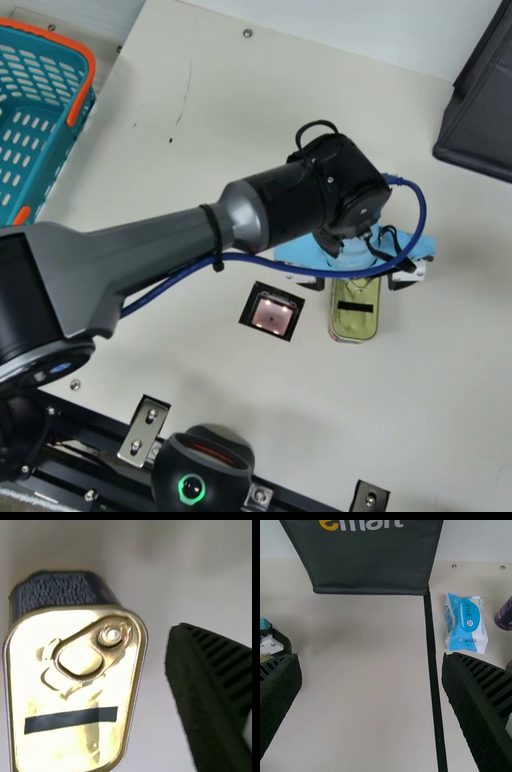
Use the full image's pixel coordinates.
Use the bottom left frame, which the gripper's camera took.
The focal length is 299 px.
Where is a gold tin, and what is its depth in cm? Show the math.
Position in the image: (54, 695)
Endpoints: (5, 679), (139, 679)
Apparent size = 139 − 5 = 134 px
Physical size ≈ 5.2 cm
Distance = focal length × physical size / apparent size = 299 × 5.2 / 134 = 11.6 cm
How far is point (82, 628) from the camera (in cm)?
10.5
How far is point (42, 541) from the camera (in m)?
0.14
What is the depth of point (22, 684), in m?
0.11
